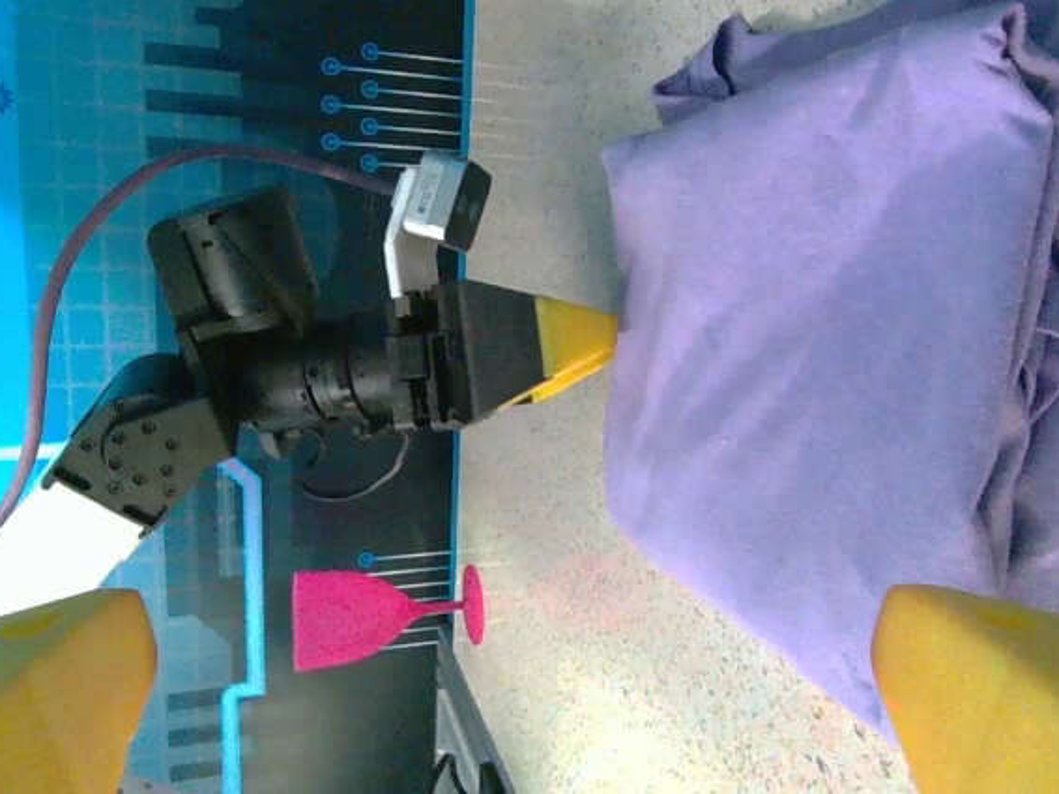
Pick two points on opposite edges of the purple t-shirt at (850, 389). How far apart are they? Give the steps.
Actual size ≈ 21.2 cm
Opposite edges: (850, 19), (850, 710)
Apparent size = 710 - 19 = 691 px
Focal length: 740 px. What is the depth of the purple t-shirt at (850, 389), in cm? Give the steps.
Depth = focal length · actual size / apparent size = 740 · 21.2 / 691 = 22.7 cm
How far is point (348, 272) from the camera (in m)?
0.757
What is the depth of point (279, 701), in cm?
80.0
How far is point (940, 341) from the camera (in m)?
0.179
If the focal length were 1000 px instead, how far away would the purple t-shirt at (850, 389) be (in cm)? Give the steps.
Depth = focal length · actual size / apparent size = 1000 · 21.2 / 691 = 30.7 cm
